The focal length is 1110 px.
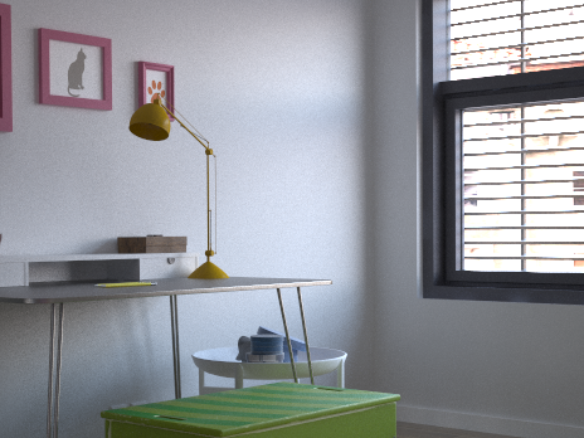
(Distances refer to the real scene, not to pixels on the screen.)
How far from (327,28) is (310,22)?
13cm

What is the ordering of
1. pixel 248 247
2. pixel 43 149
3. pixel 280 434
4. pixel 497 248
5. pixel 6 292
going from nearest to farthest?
pixel 280 434
pixel 6 292
pixel 43 149
pixel 248 247
pixel 497 248

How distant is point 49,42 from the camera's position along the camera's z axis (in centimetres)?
400

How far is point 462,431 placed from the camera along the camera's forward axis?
5.13 metres

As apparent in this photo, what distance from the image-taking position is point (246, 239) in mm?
4804

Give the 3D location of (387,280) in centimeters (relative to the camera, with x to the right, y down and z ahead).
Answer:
(46, 30, 547)

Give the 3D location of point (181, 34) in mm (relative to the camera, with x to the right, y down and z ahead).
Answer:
(-447, -745, 4526)

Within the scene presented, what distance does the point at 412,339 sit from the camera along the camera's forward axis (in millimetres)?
5372

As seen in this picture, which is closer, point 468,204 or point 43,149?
point 43,149

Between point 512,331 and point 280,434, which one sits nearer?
point 280,434

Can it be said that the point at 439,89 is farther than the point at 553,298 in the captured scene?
Yes

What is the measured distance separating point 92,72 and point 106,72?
6cm

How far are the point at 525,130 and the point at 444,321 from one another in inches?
37.7

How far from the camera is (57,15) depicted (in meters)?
4.04

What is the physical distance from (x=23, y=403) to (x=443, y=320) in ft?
7.08

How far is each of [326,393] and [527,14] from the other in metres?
2.45

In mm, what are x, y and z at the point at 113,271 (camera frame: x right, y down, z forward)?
(-668, 196, 4149)

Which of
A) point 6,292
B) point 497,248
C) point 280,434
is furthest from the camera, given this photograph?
point 497,248

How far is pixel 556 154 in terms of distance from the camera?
200 inches

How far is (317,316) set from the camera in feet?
17.0

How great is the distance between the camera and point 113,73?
4.24m

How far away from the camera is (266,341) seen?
13.3 ft

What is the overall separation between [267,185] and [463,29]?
1292 mm
